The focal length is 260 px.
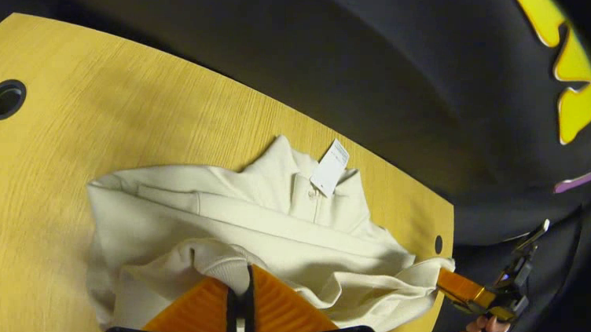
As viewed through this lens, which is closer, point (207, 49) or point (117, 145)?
point (117, 145)

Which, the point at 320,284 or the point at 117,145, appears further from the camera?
the point at 320,284

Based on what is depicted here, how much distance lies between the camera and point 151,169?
203 mm

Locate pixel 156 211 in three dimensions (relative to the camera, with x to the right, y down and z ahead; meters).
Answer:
(-0.119, 0.046, 0.191)

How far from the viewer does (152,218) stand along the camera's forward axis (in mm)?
188

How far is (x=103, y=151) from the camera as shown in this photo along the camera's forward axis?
0.186m

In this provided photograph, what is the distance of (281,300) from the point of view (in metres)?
0.099

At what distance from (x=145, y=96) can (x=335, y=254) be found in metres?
0.313

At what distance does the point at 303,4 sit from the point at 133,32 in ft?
0.694

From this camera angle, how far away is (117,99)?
0.674 ft

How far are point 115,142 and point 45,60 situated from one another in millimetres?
159

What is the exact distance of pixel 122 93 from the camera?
0.689 feet

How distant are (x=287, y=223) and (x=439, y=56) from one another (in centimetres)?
29.1

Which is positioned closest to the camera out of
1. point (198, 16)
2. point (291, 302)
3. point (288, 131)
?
point (291, 302)

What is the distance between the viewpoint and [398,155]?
0.457 m

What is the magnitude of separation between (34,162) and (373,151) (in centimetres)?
50.2

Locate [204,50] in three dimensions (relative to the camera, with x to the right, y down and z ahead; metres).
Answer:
(-0.106, -0.165, 0.268)

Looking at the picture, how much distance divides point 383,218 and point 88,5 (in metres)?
0.574

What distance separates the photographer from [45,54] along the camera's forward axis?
14.9 cm

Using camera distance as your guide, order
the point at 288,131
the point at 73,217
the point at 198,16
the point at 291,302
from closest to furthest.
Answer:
the point at 291,302 < the point at 73,217 < the point at 198,16 < the point at 288,131

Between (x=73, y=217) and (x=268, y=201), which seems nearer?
(x=73, y=217)

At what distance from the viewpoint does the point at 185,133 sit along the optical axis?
0.243 meters

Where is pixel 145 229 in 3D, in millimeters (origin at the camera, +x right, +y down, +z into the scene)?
(-127, 64, 183)
